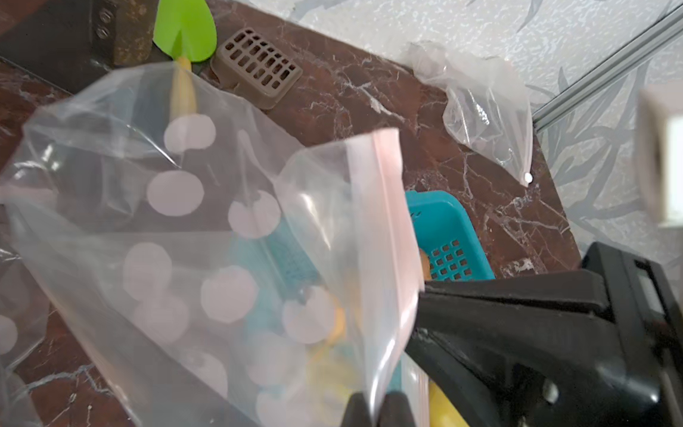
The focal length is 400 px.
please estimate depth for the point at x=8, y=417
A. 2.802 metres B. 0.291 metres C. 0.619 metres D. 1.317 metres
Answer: B. 0.291 metres
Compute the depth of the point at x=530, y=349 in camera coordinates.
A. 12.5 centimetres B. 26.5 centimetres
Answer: A. 12.5 centimetres
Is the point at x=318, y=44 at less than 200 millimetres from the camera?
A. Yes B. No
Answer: B. No
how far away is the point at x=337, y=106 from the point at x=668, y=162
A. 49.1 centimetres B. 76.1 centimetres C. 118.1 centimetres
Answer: A. 49.1 centimetres
